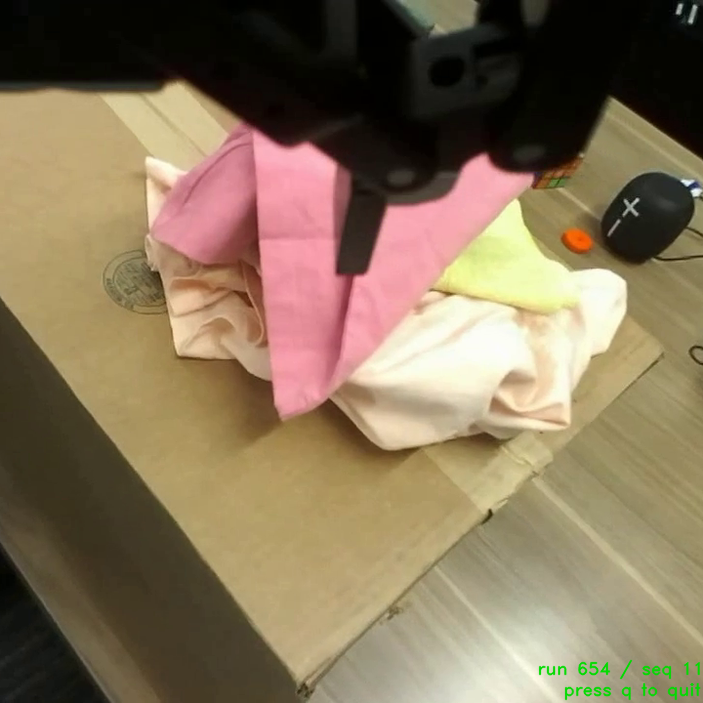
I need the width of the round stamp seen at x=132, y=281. 3.3 cm
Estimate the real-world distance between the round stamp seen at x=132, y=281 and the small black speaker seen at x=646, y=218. 78.9 cm
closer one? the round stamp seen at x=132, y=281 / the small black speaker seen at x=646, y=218 the round stamp
